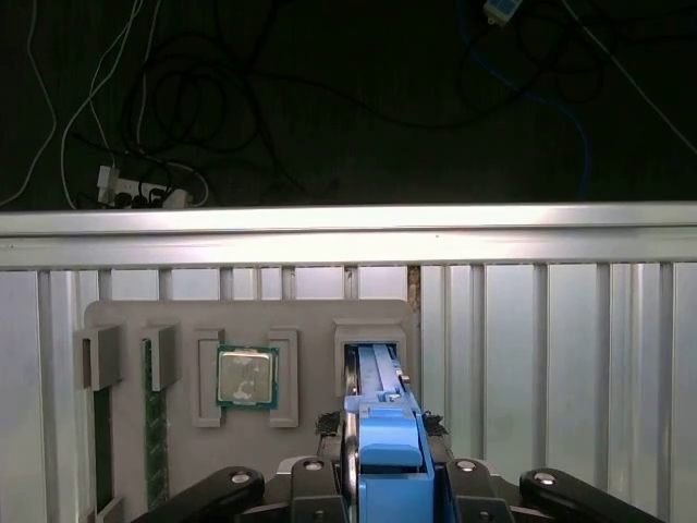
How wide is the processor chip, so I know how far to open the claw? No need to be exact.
4 centimeters.
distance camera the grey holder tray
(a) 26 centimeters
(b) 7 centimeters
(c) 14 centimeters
a
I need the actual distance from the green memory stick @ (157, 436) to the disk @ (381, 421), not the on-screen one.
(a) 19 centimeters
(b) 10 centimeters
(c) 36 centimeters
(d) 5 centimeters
a
